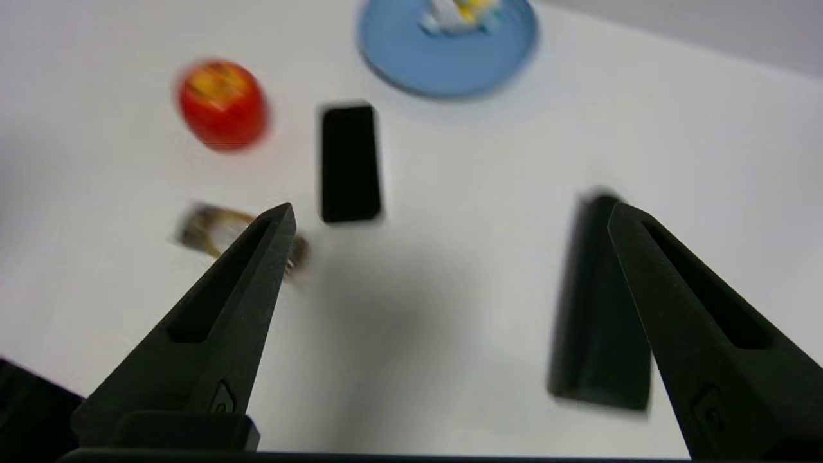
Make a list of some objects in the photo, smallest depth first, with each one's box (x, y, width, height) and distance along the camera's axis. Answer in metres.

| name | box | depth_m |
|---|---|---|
| black smartphone | [321, 104, 60, 119] | 0.354 |
| blue plate | [359, 0, 179, 98] | 0.464 |

